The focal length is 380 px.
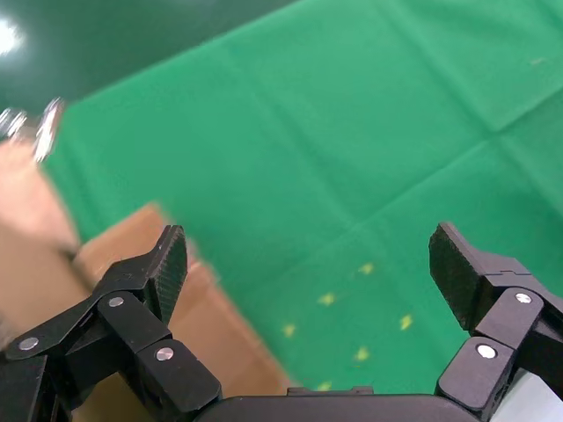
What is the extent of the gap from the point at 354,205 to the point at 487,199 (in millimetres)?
198

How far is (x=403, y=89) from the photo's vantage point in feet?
1.81

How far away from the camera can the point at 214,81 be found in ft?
1.66

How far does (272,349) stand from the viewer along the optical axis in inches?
17.54

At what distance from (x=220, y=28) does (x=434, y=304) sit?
0.47m

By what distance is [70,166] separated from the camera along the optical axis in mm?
453

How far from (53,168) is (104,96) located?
0.11 m

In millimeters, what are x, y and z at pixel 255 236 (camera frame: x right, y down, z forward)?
(-32, 32, 471)

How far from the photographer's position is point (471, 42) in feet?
1.94

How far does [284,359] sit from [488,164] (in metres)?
0.39

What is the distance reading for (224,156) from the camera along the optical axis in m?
0.49

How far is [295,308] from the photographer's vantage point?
0.46m

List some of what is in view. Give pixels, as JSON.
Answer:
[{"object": "box", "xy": [213, 321]}]

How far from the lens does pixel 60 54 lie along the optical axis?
48.5cm

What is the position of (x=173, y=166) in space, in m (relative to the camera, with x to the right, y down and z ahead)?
(-0.133, -0.055, 0.472)
